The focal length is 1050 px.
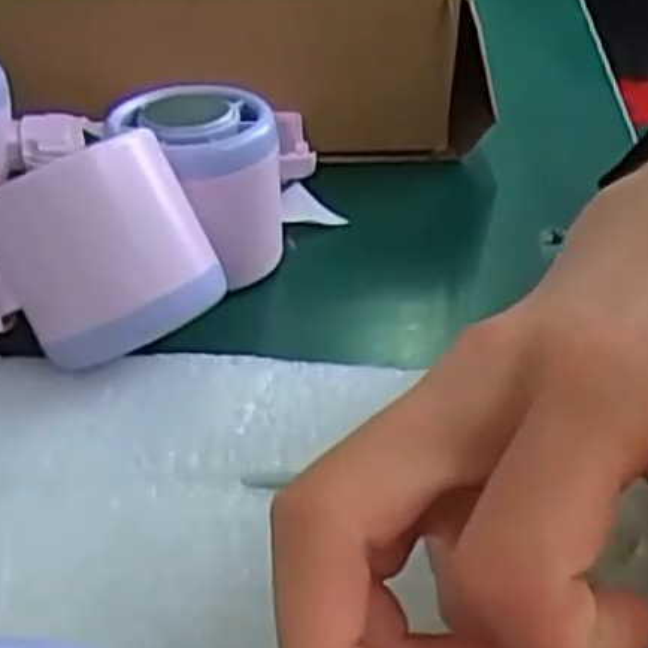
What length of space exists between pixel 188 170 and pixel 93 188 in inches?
1.37

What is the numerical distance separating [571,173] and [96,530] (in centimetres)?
27.5

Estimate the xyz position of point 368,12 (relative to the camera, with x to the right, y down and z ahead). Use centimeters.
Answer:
(1.7, -12.3, 41.4)

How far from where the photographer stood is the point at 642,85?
51.69 inches

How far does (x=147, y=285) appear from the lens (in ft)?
1.034

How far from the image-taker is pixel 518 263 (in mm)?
415

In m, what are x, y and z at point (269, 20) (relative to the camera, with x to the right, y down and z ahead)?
(-0.021, -0.120, 0.417)

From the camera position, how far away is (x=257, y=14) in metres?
0.414

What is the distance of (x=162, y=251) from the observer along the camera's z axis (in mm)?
313

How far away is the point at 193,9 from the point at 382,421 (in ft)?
0.906

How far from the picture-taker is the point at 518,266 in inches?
16.33

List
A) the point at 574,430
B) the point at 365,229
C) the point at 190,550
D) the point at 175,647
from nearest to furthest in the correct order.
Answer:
the point at 574,430, the point at 175,647, the point at 190,550, the point at 365,229

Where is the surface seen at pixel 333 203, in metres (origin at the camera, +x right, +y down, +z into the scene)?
(0.004, -0.047, 0.409)

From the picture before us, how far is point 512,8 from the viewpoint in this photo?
2.112 feet

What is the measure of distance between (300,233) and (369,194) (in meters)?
0.045

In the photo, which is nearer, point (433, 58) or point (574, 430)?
point (574, 430)

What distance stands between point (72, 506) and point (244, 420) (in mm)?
50

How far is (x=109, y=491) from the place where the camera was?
0.266 meters

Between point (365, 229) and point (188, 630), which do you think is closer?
point (188, 630)

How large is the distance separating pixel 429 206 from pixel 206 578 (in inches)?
8.49

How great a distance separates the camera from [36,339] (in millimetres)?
312

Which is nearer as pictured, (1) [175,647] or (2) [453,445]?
(2) [453,445]

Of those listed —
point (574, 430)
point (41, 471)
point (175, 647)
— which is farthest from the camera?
point (41, 471)
